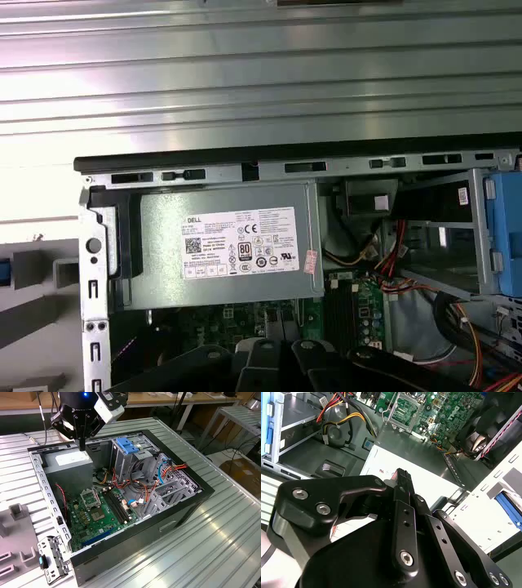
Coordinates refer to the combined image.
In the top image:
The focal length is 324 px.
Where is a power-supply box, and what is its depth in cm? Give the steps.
Pixel: (229, 246)
Endpoints: (142, 250), (319, 238)
Apparent size = sqrt((319 - 142)**2 + (250 - 238)**2) = 177 px
Actual size ~ 11.8 cm
Depth = focal length * actual size / apparent size = 324 * 11.8 / 177 = 21.6 cm
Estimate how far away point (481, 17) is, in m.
0.393
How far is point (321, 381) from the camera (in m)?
0.085
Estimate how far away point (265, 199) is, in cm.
21.7
